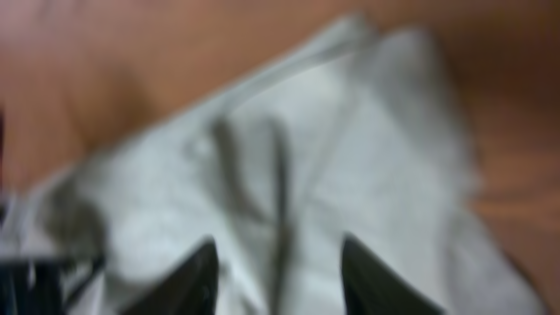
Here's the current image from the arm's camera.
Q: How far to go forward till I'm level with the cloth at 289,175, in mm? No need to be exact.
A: 159 mm.
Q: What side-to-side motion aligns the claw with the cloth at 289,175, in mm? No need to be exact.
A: Right: 10 mm.
